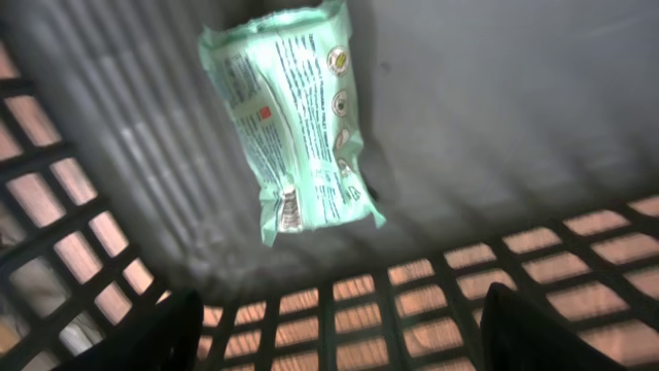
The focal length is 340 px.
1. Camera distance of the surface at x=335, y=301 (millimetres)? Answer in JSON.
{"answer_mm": 202}
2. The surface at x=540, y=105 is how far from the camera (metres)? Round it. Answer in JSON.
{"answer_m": 0.19}
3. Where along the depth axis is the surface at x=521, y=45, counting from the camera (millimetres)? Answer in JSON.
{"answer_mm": 178}
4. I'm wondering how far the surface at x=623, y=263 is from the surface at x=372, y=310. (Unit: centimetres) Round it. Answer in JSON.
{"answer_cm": 13}
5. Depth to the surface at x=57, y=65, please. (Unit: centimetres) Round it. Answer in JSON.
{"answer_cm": 18}
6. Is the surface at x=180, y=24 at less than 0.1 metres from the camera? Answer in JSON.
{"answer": false}
